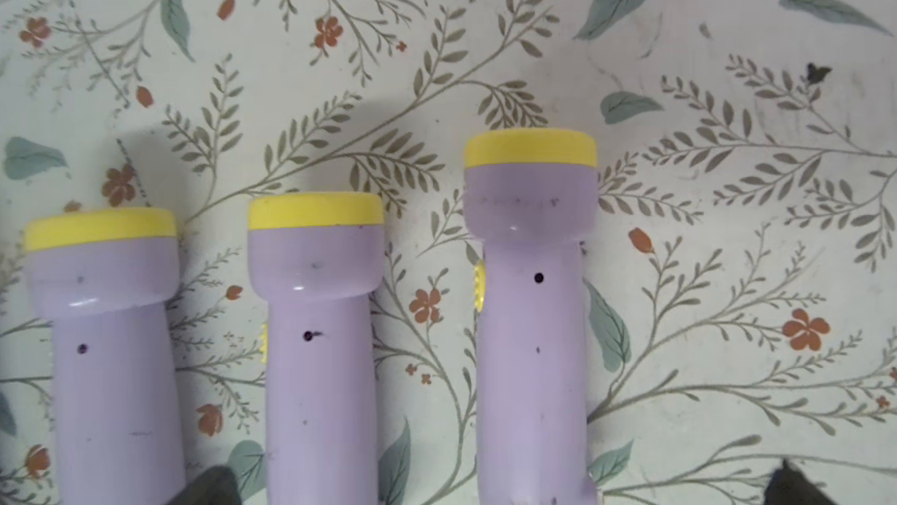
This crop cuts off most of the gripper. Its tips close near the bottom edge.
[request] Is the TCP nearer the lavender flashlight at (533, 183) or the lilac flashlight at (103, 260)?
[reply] Between the lavender flashlight at (533, 183) and the lilac flashlight at (103, 260), my fingertips are closest to the lavender flashlight.
